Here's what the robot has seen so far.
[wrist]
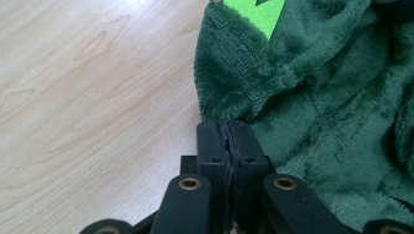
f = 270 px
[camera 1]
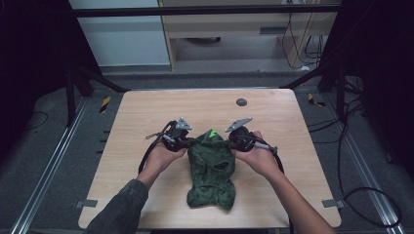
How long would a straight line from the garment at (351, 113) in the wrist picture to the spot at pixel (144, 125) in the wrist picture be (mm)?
~127 mm
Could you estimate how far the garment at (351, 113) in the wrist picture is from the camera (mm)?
~144 mm
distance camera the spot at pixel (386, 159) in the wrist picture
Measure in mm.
~147 mm
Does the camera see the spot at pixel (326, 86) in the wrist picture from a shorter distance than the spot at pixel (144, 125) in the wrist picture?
yep
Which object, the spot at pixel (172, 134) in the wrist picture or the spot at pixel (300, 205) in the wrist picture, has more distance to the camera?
the spot at pixel (172, 134) in the wrist picture
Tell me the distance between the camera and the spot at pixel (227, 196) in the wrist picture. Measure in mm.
~80 mm
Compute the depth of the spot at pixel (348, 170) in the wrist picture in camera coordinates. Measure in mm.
~138 mm
